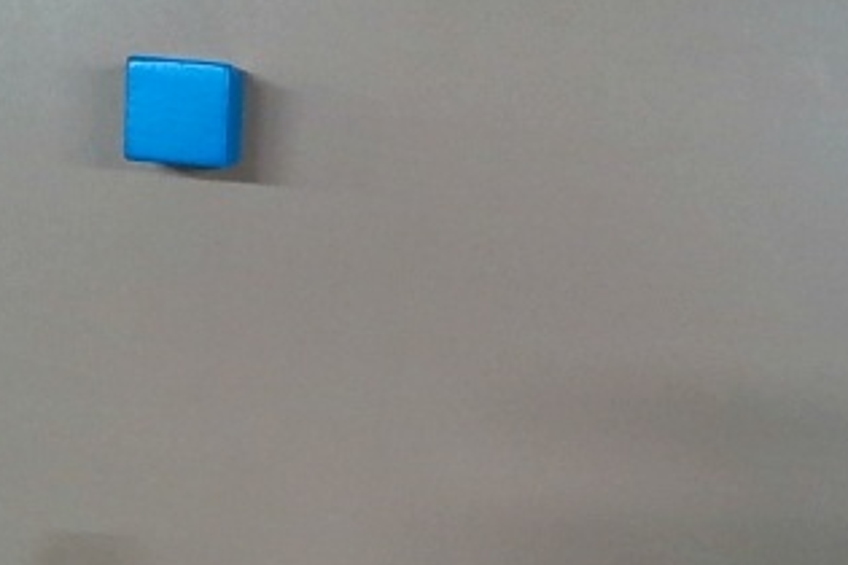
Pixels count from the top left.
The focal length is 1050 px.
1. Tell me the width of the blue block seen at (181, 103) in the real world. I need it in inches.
2.2 inches.
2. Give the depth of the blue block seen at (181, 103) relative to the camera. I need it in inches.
19.6 inches.
